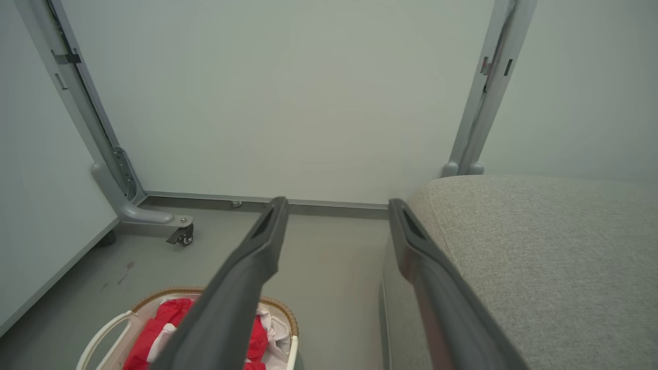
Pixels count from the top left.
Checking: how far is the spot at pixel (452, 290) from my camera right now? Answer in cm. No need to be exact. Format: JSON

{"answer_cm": 7}

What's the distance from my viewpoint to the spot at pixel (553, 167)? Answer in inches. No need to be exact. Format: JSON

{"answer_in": 26}

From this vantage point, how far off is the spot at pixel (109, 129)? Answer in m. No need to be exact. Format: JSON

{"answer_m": 0.69}

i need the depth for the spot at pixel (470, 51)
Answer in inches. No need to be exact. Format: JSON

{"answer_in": 22}

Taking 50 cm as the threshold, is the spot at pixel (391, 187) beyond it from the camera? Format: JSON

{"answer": true}

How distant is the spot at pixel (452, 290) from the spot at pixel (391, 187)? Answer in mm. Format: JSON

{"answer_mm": 701}

